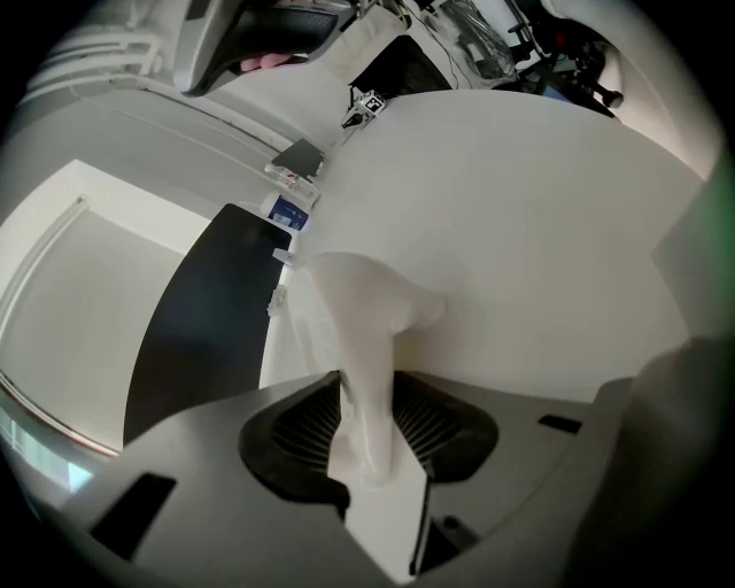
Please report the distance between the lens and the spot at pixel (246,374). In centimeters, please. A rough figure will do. 28 cm
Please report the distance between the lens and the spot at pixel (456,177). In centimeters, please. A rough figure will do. 14 cm
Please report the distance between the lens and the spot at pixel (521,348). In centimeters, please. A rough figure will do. 7 cm
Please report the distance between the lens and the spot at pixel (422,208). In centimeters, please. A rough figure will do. 16 cm
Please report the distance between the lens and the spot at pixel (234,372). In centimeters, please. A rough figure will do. 27 cm
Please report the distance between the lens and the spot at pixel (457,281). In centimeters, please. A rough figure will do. 11 cm
